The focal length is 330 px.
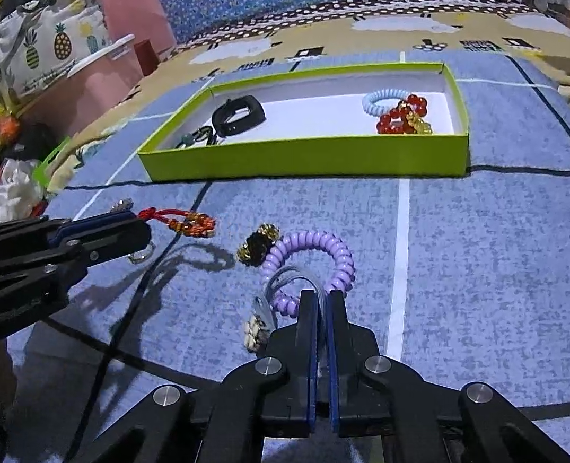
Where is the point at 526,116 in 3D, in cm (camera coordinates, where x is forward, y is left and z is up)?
(22.3, -21.7, 10.4)

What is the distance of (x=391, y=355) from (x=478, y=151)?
16.8 centimetres

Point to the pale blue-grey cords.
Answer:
[286, 279]

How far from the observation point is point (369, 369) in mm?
75

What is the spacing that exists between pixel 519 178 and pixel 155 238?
0.875 feet

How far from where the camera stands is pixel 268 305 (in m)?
0.166

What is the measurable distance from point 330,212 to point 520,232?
120 millimetres

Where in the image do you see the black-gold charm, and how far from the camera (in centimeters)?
[258, 249], 19.1 centimeters

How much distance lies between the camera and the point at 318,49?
727mm

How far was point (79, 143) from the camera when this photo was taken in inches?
28.54

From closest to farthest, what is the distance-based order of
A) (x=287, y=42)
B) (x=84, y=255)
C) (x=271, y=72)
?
(x=84, y=255)
(x=271, y=72)
(x=287, y=42)

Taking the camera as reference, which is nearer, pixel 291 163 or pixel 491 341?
pixel 491 341

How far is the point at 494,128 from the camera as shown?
222 millimetres

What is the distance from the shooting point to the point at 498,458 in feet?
0.137

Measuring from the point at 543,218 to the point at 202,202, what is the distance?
0.242 m

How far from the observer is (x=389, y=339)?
0.453 ft

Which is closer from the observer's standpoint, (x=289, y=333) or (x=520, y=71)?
(x=289, y=333)

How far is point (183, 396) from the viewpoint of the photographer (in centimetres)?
6.9

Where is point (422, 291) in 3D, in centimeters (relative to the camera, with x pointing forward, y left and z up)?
(14.9, -6.7, -3.0)

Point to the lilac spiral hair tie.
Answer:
[315, 255]
